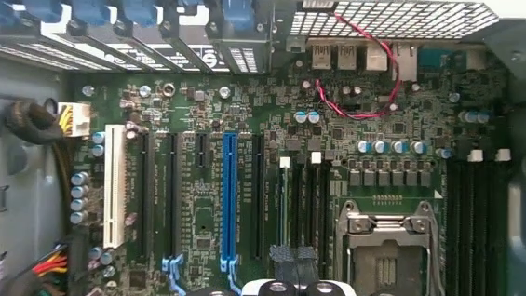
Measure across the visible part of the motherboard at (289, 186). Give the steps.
Real size ≈ 27.4 cm
Endpoints: (73, 200), (447, 177)
Size in pixels = sqrt((447 - 73)^2 + (200 - 177)^2) = 375 px
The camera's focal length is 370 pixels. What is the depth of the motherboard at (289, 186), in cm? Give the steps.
Distance = focal length * real size / size in pixels = 370 * 27.4 / 375 = 27.0 cm
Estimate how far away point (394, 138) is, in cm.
27.4
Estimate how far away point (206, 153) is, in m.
0.265
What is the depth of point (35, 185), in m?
0.239
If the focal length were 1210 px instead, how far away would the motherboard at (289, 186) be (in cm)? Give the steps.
Distance = focal length * real size / size in pixels = 1210 * 27.4 / 375 = 88.4 cm
